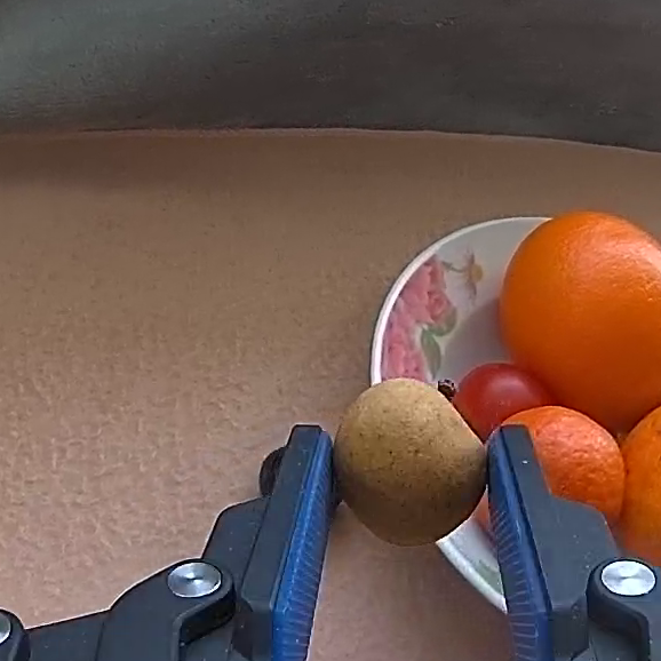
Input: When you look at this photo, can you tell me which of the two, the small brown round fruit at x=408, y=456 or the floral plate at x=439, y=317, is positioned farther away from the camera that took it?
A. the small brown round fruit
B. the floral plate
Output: B.
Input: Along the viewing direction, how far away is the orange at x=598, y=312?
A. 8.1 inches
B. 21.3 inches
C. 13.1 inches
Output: A.
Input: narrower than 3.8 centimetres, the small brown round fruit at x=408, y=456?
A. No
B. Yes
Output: B.
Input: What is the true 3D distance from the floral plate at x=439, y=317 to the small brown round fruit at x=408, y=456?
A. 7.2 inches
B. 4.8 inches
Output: B.
